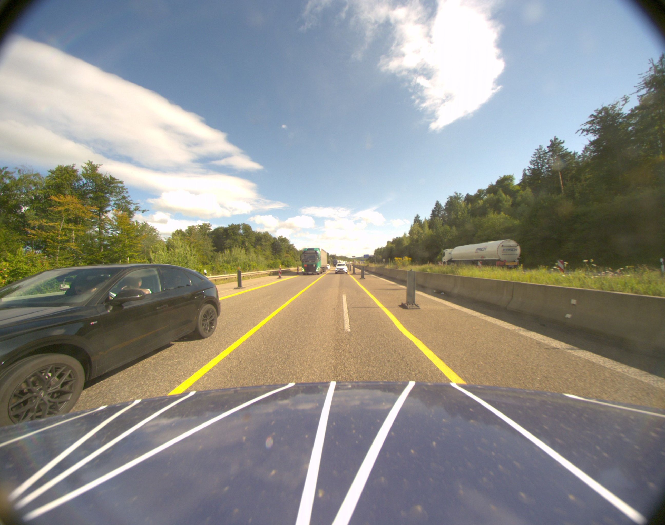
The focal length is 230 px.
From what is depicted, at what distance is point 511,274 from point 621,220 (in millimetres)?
26875

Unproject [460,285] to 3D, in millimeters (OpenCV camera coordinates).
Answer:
(5361, 845, 9847)

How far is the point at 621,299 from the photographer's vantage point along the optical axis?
4506 mm

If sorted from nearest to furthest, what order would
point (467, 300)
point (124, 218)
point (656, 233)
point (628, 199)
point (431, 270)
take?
point (467, 300)
point (431, 270)
point (656, 233)
point (628, 199)
point (124, 218)

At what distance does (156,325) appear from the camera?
3583 mm

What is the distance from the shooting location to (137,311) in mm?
3148

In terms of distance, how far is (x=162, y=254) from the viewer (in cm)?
3867

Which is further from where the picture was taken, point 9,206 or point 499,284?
point 9,206

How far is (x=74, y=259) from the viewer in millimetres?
42321

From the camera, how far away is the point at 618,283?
484 centimetres

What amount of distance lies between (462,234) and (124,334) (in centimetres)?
5461

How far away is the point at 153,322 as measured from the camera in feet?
12.1

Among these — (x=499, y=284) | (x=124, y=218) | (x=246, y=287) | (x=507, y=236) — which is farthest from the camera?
(x=124, y=218)

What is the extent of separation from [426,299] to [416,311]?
9.53 ft

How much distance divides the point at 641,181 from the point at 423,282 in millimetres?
66118

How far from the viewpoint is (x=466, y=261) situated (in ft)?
101

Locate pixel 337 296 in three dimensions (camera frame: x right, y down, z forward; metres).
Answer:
(0.18, 1.53, 11.48)

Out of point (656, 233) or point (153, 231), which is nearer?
point (656, 233)

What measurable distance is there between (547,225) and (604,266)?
8.21 meters

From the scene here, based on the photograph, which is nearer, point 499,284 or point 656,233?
point 499,284

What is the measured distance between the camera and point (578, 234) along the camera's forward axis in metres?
26.9

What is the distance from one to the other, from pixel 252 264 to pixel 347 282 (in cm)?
4291

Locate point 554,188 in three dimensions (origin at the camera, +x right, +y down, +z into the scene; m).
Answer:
(71.43, -24.82, 75.62)
